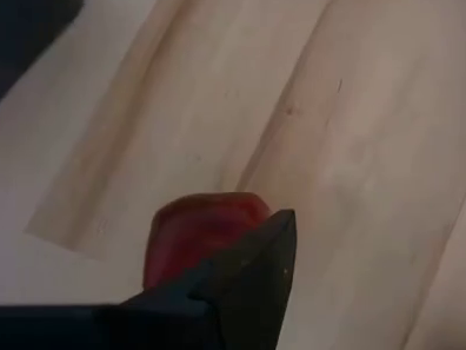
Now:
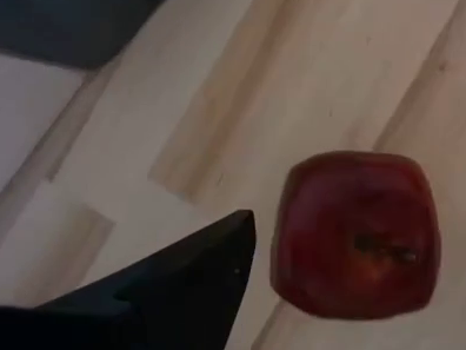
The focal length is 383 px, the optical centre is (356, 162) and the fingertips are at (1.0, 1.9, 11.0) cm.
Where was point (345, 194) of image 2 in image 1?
[196, 232]
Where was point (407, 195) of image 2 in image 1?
[247, 226]
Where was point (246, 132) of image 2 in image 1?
[122, 182]
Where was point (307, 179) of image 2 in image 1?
[165, 223]
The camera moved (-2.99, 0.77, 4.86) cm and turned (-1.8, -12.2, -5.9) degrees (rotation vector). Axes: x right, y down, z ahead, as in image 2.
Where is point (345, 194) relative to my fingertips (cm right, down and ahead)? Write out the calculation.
Match in image 1: (196, 232)
Lens distortion: small
Without the rotation = (196, 232) rotated by (1.8, 12.2, 5.9) degrees = (280, 204)
Parallax in x = 280 - 345 = -65 px
Pixels from centre = 280 - 356 = -76 px
Depth = (focal length · move right - pixels from centre · move ahead) / parallax = (383 · (-2.99) - (-76) · 4.86) / (-65) = (-1145.17 - (-369.36)) / (-65) = -775.81 / (-65) = 11.9 cm
Right of the camera = (x - centre x) · depth / focal length = (345 - 356) · 11.9 / 383 = -0.3 cm
Down from the camera = (y - centre y) · depth / focal length = (194 - 162) · 11.9 / 383 = 1.0 cm
From the fingertips = (right, down, depth) - fingertips = (-0.3, 1.0, 11.9) - (1.0, 1.9, 11.0) = (-1.3, -0.9, 0.9) cm
Between the fingers? maybe
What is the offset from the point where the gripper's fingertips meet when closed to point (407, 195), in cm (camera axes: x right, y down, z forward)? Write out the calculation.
Match in image 1: (247, 226)
Lens distortion: small
Without the rotation = (247, 226) rotated by (1.8, 12.2, 5.9) degrees = (326, 205)
Parallax in x = 326 - 407 = -81 px
Pixels from centre = 326 - 356 = -30 px
Depth = (focal length · move right - pixels from centre · move ahead) / parallax = (383 · (-2.99) - (-30) · 4.86) / (-81) = (-1145.17 - (-145.8)) / (-81) = -999.37 / (-81) = 12.3 cm
Right of the camera = (x - centre x) · depth / focal length = (407 - 356) · 12.3 / 383 = 1.6 cm
Down from the camera = (y - centre y) · depth / focal length = (195 - 162) · 12.3 / 383 = 1.1 cm
From the fingertips = (right, down, depth) - fingertips = (1.6, 1.1, 12.3) - (1.0, 1.9, 11.0) = (0.6, -0.8, 1.3) cm
Between the fingers? no
